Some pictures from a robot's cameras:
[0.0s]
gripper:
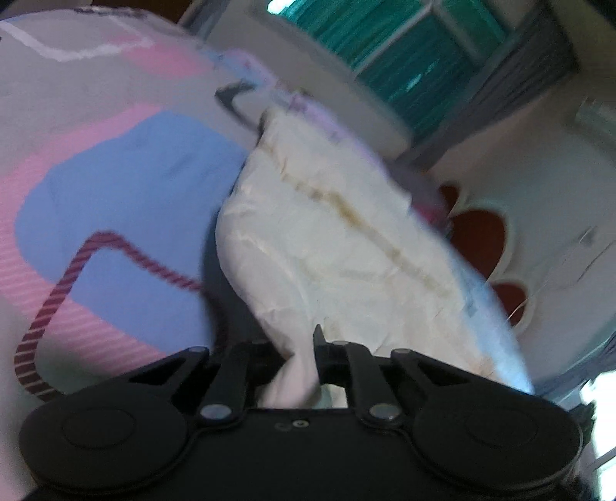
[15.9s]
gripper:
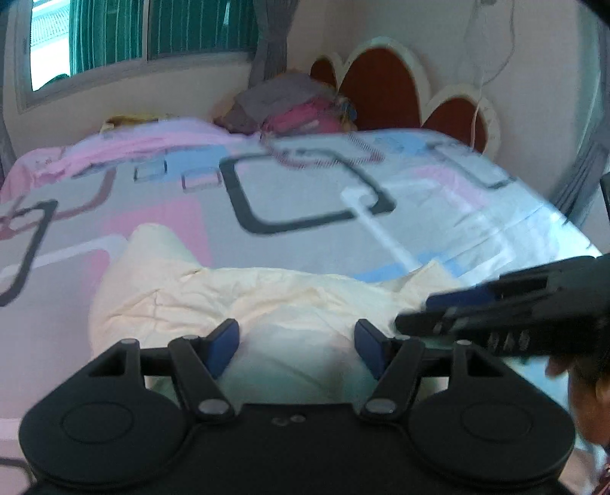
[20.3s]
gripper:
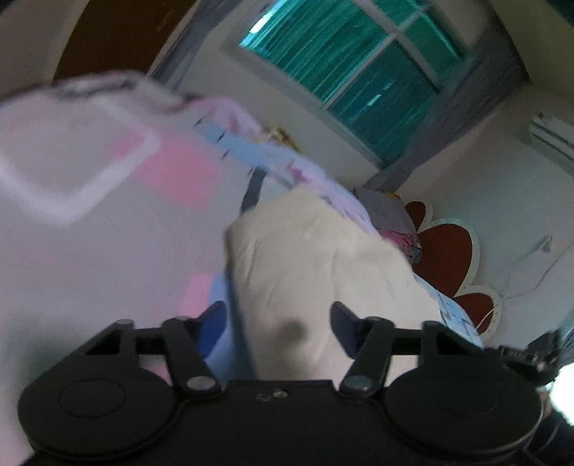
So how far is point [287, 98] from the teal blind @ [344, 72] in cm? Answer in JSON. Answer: {"estimate_cm": 46.5}
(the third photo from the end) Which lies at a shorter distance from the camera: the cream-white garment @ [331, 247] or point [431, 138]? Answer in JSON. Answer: {"estimate": "cream-white garment @ [331, 247]"}
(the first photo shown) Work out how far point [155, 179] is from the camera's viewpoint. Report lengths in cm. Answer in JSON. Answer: {"estimate_cm": 19.3}
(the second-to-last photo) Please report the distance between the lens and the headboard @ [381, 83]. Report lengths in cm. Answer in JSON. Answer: {"estimate_cm": 122.6}
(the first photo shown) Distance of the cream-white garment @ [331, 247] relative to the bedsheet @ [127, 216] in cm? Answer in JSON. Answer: {"estimate_cm": 18.8}
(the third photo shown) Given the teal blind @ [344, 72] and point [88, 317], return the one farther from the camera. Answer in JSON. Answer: {"estimate": "teal blind @ [344, 72]"}
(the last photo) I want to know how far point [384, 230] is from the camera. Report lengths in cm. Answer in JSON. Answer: {"estimate_cm": 160.0}
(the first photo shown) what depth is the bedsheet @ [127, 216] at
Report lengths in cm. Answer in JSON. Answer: {"estimate_cm": 15.9}
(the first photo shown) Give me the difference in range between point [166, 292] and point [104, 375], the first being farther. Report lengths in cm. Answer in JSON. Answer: {"estimate_cm": 5.0}
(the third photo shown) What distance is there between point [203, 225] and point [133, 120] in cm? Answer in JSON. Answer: {"estimate_cm": 20.8}
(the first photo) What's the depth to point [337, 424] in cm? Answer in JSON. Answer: {"estimate_cm": 5.7}
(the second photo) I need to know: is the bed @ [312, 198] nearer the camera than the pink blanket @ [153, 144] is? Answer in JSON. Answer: {"estimate": true}
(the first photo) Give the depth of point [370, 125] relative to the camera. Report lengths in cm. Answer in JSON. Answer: {"estimate_cm": 184.4}
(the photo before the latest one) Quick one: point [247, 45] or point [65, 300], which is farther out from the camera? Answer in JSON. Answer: {"estimate": "point [247, 45]"}
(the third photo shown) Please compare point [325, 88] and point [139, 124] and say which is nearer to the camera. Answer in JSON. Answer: {"estimate": "point [139, 124]"}
